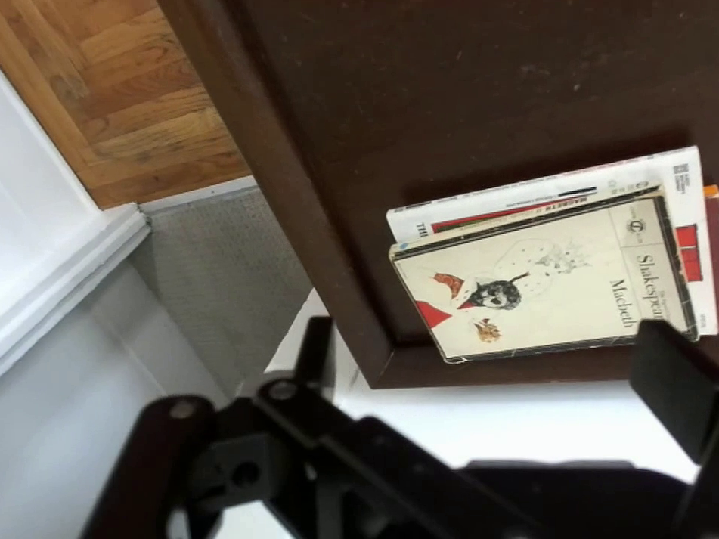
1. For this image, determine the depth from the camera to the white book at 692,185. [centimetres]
30.8
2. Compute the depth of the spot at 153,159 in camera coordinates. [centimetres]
132.0
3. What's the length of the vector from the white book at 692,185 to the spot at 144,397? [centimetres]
152.0
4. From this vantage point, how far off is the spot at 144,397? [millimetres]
1550
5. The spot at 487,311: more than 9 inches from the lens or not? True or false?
True
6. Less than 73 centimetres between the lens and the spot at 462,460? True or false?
True
